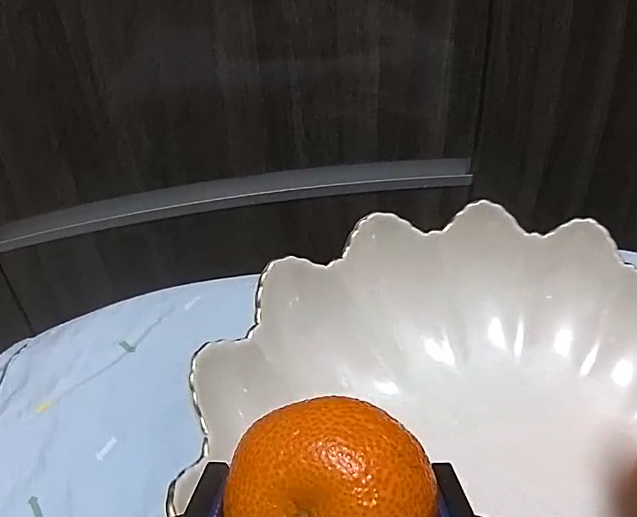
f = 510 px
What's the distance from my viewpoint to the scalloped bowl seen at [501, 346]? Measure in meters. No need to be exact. Approximately 0.26 m
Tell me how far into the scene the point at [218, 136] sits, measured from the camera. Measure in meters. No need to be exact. Approximately 0.51 m
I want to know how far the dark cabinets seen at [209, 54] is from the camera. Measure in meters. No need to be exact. Approximately 0.46 m
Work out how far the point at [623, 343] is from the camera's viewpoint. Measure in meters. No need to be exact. Approximately 0.24 m
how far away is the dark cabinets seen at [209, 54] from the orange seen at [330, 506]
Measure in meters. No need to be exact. Approximately 0.46 m
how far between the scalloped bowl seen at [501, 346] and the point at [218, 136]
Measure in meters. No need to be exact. Approximately 0.37 m
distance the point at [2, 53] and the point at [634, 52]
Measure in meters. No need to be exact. Approximately 0.68 m
